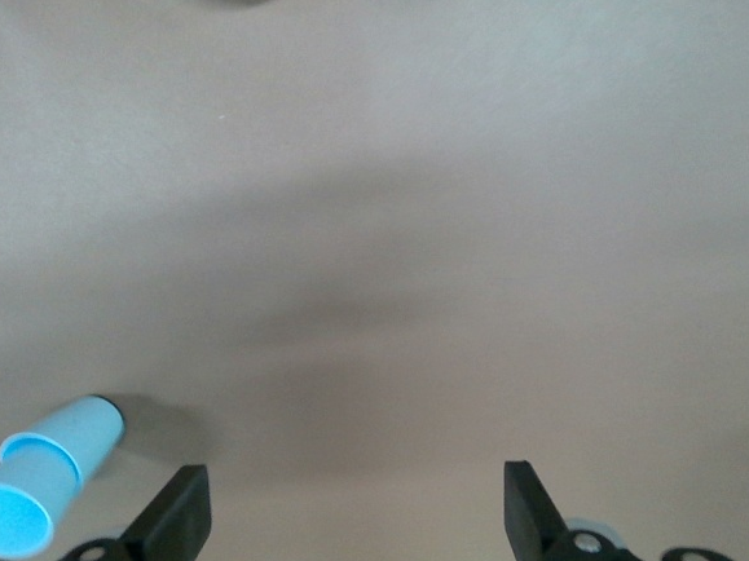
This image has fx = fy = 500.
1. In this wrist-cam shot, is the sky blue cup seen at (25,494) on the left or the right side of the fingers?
left
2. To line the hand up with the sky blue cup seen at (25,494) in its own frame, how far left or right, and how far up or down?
264 mm to the left, 120 mm down
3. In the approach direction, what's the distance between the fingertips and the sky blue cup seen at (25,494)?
around 199 mm
